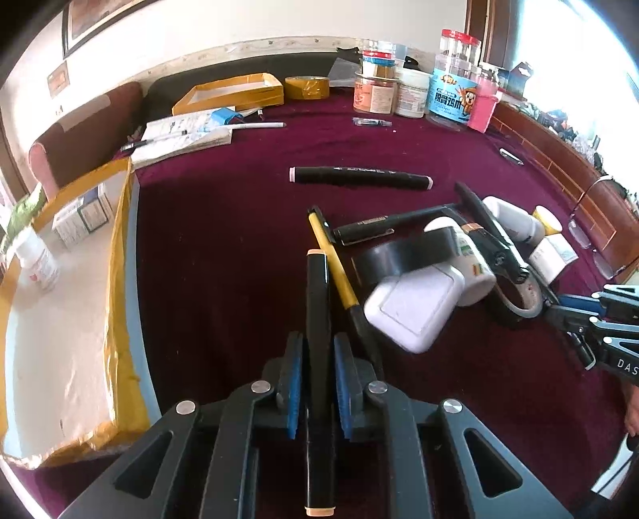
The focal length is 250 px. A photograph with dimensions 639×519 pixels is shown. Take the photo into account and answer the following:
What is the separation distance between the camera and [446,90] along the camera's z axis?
32.2 cm

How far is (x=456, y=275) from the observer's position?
109mm

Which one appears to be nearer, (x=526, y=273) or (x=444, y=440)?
(x=444, y=440)

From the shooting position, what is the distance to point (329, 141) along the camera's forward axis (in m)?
0.289

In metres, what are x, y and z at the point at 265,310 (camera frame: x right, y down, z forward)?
(-0.029, 0.021, 0.141)

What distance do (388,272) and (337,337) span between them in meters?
0.039

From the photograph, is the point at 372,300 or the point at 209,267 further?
the point at 209,267

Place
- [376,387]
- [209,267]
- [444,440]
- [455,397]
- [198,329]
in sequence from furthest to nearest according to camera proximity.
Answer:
[209,267], [198,329], [455,397], [376,387], [444,440]

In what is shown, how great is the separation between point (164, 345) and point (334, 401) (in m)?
0.103

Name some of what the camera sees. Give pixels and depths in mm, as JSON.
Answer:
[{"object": "shallow cardboard tray", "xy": [119, 255], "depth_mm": 110}, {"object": "black tape roll", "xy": [403, 255], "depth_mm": 109}, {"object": "white box", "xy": [411, 307], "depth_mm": 110}, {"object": "maroon table", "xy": [224, 248], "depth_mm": 171}, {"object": "yellow pen", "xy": [331, 255], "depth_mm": 152}]

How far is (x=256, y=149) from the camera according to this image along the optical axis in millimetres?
273

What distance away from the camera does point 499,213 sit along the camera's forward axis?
0.165 meters

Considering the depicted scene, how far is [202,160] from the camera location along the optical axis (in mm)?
262

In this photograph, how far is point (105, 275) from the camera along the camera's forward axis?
148mm

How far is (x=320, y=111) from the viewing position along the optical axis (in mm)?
377

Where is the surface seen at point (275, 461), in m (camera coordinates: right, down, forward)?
(-0.019, 0.087, 0.089)

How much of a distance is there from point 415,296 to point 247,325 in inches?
3.62

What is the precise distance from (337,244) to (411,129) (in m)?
0.329
